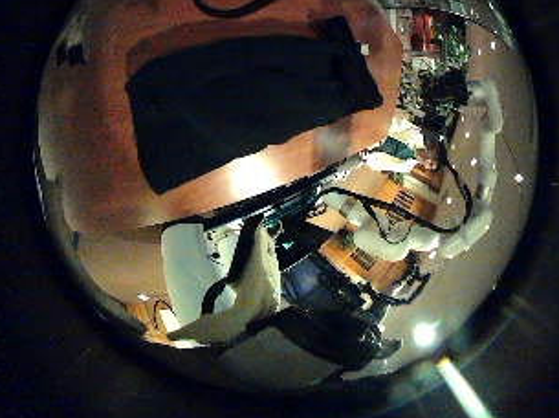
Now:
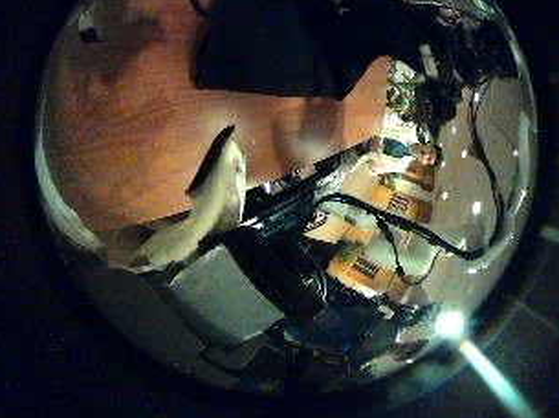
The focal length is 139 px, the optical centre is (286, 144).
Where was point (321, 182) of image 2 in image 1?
[325, 180]
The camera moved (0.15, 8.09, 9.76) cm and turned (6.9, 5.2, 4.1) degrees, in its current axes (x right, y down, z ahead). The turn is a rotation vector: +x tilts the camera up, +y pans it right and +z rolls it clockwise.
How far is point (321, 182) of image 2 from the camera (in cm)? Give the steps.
In image 1: (325, 180)
Lens distortion: small
With the camera's turn undone = (325, 180) rotated by (-6.9, -5.2, -4.1) degrees = (316, 195)
Parallax in y = 195 - 182 = 13 px
Pixels from centre = 195 - 144 = 51 px
Depth = (focal length × move down - pixels from centre × move ahead) / parallax = (139 × 8.09 - 51 × 9.76) / 13 = (1124.51 - 497.76) / 13 = 626.75 / 13 = 48.2 cm
